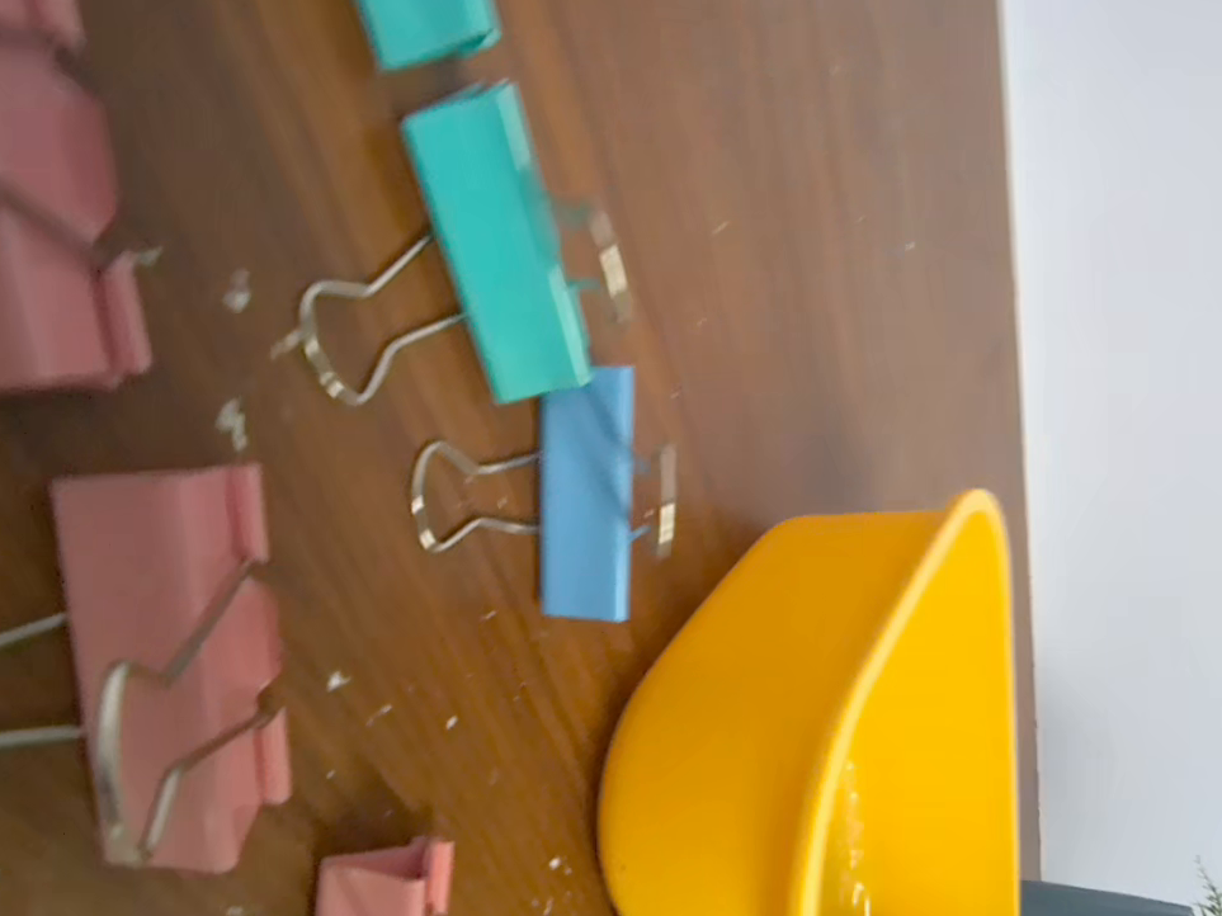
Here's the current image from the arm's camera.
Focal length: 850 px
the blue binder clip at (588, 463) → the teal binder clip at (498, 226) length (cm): 4.9
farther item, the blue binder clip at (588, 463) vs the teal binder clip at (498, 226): blue binder clip
